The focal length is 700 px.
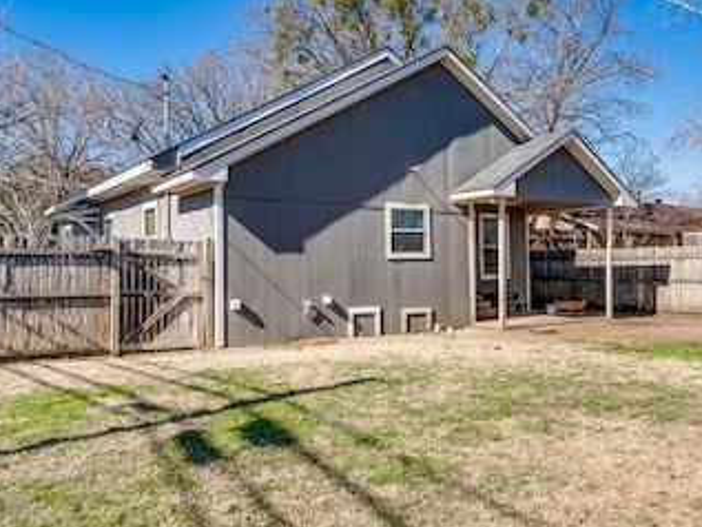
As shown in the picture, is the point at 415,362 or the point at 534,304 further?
the point at 534,304

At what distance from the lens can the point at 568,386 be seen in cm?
696

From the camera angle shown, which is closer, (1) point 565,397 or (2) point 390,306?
(1) point 565,397

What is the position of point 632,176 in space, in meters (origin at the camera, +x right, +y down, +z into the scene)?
(14.88, -4.62, 35.71)

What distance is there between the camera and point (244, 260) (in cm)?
1100

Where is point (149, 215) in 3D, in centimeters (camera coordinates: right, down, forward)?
(-409, -99, 1476)

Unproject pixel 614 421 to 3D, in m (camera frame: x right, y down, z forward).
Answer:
(2.10, 1.25, 5.41)

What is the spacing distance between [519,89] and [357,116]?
14.7 m

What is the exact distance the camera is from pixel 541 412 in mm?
5794

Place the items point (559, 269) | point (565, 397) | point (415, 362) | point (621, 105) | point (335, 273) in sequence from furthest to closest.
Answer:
point (621, 105) → point (559, 269) → point (335, 273) → point (415, 362) → point (565, 397)

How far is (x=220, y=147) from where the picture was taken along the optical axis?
39.1 feet

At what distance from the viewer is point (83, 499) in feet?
13.0

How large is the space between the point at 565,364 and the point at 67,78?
63.9 ft

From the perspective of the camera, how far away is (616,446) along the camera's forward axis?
4706mm

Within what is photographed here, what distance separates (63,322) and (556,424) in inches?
284

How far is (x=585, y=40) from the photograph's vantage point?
24.3 metres

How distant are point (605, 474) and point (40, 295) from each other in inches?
319

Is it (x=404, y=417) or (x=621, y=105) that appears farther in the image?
(x=621, y=105)

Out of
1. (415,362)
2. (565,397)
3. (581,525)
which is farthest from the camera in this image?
(415,362)

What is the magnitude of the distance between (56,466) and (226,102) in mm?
25809

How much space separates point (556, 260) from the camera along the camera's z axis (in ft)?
61.3

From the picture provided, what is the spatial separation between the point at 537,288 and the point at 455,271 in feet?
21.2

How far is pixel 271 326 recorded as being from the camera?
37.0 feet
